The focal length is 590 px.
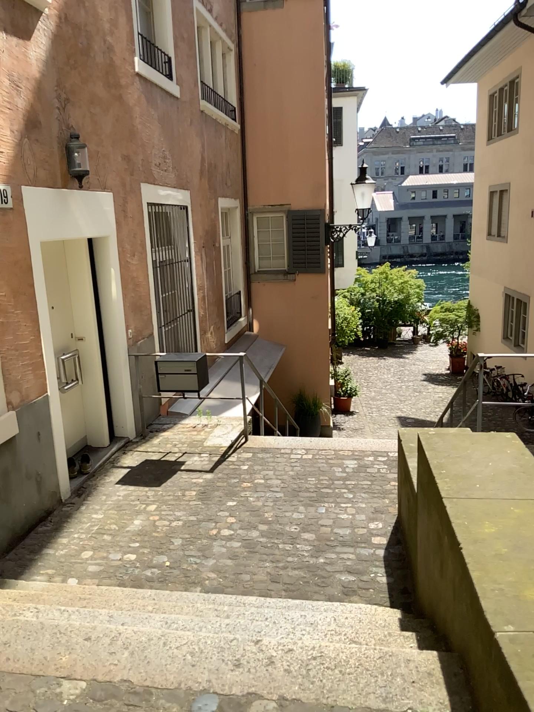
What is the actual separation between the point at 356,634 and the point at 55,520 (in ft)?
9.30

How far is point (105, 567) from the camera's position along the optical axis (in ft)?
12.3

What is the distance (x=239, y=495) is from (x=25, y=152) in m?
3.00

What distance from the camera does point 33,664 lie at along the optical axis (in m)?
2.07

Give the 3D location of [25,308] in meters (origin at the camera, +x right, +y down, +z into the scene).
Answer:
(-1.70, -0.32, 4.15)

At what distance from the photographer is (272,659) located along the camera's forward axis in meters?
2.07

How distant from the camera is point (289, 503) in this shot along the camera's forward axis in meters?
4.57

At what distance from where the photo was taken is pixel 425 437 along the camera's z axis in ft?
9.99

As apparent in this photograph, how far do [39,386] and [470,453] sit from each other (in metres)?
3.00

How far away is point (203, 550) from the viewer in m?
3.90

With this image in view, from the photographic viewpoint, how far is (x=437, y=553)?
244 cm

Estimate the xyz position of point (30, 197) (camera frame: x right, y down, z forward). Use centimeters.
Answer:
(-180, -119, 449)

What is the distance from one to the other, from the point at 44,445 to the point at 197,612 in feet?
7.53

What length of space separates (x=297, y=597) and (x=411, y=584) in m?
0.68

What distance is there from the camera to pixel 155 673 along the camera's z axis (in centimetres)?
200

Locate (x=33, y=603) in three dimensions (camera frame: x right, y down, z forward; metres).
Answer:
(-1.01, 1.07, 2.54)

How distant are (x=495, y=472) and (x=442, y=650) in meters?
0.78

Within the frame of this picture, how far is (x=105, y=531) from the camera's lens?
13.8 ft
